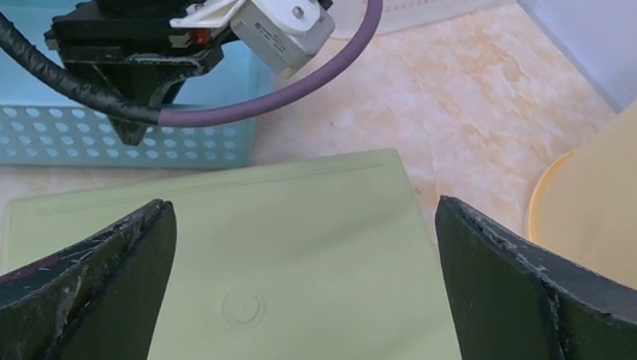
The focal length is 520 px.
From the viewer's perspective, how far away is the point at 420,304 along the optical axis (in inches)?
13.08

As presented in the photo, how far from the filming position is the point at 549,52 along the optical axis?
1.933 ft

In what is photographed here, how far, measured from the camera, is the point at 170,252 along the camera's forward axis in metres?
0.149

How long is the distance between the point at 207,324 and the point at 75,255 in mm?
217

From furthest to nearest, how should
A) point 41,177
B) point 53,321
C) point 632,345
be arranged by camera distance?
1. point 41,177
2. point 53,321
3. point 632,345

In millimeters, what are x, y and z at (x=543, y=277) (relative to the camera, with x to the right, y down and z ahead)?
(39, 17, 90)

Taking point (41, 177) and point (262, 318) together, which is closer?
point (262, 318)

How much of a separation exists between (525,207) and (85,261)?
44.8 centimetres

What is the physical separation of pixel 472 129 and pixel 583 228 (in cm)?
15.9

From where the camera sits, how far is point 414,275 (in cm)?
34.1

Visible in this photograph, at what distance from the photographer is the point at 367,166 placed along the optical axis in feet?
1.234

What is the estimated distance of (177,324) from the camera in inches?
11.96

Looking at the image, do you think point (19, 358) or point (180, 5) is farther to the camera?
point (180, 5)

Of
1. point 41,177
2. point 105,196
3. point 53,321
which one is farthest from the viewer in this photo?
point 41,177

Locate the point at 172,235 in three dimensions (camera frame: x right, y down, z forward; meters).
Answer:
(-0.042, 0.016, 0.151)

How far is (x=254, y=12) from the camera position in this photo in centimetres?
24.6

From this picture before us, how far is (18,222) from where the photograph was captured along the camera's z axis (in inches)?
12.45

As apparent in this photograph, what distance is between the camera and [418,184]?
1.554 feet

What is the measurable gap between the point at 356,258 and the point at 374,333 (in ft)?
0.155

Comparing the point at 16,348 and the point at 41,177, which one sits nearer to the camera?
the point at 16,348

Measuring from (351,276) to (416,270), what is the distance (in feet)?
0.143

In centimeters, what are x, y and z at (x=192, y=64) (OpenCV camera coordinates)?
(-6.6, -6.1, 27.1)

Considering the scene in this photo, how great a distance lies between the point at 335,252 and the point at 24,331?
27.2cm
